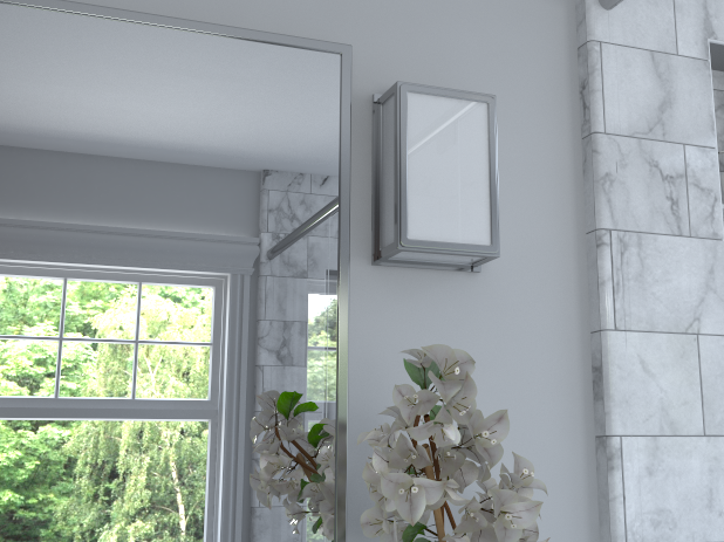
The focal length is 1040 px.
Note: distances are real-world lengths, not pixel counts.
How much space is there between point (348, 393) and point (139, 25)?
1.95 feet

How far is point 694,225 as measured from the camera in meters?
4.96

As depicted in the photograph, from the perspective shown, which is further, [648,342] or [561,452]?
[648,342]

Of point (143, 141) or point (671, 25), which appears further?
point (671, 25)

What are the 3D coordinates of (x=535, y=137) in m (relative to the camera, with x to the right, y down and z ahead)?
(0.28, -0.22, 1.67)

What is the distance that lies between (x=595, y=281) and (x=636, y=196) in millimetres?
3743

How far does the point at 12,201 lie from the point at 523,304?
751mm

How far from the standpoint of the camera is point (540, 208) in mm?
1649

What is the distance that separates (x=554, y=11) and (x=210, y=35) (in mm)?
602

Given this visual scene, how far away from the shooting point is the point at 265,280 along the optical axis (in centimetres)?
145

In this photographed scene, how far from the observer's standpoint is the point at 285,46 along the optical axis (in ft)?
5.00

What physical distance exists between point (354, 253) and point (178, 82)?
0.35 meters

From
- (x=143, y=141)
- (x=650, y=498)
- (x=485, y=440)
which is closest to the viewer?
(x=485, y=440)

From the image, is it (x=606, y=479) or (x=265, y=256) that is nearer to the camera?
(x=265, y=256)

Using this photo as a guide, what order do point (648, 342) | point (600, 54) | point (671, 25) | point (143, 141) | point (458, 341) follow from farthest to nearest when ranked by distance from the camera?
point (671, 25)
point (648, 342)
point (600, 54)
point (458, 341)
point (143, 141)

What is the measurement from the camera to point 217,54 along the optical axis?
1.49m

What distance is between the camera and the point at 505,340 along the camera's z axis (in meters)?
1.59

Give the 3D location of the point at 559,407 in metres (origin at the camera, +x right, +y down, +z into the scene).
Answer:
(0.30, 0.21, 1.60)

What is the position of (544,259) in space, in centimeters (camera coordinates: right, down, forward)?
(29, -2, 163)

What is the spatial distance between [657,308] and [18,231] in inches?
156

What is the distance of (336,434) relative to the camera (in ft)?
4.74

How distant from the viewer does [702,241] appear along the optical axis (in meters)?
4.90

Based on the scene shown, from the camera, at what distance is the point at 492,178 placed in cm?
152
